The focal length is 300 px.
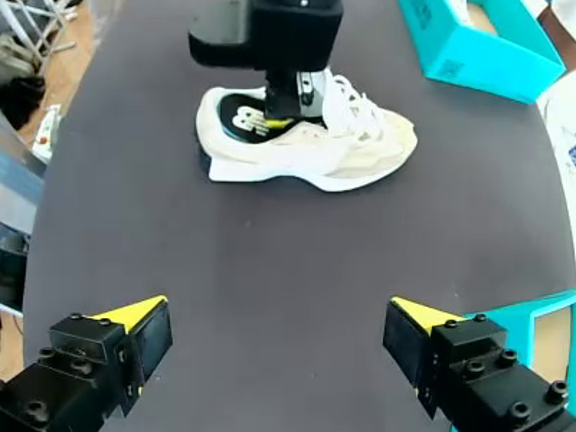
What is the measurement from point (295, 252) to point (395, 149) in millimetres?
181

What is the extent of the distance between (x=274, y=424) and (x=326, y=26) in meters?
0.419

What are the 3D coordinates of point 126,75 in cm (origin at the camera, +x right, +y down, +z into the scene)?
(-28.5, -24.3, 43.6)

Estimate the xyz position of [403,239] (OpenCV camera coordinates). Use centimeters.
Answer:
(15.7, 3.4, 39.0)

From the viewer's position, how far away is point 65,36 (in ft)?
4.657

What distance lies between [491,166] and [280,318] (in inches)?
16.64

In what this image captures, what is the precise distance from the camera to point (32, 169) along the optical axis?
1.965 ft

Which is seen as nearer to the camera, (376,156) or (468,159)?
(376,156)

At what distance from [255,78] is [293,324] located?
0.367m

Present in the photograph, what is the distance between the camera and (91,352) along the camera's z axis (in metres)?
0.062

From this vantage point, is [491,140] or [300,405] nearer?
[300,405]

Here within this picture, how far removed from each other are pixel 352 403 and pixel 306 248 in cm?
21.5

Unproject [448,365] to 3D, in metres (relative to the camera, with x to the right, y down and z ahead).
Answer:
(0.043, 0.041, 0.066)

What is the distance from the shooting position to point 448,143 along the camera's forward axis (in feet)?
1.433

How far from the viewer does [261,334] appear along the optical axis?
0.347m

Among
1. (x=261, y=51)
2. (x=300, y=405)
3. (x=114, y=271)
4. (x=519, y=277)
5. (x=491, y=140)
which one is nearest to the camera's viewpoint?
(x=261, y=51)

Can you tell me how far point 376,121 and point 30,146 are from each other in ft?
5.717

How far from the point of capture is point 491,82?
1.477 ft

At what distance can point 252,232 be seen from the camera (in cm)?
38.0

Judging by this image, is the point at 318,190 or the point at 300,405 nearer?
the point at 300,405

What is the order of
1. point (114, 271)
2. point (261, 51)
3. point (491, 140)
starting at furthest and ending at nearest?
point (491, 140) → point (114, 271) → point (261, 51)

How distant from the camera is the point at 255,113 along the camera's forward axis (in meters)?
0.338

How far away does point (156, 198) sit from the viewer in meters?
0.382
